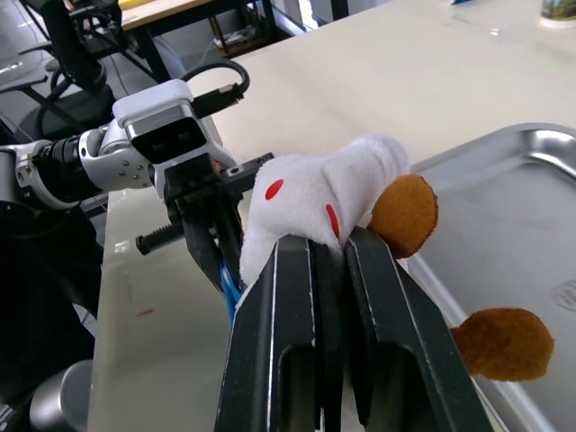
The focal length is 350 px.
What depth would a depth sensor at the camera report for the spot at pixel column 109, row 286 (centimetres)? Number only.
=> 33.5
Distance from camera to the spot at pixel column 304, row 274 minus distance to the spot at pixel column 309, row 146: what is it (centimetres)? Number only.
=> -34.8
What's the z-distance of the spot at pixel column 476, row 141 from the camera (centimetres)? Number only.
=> 32.4
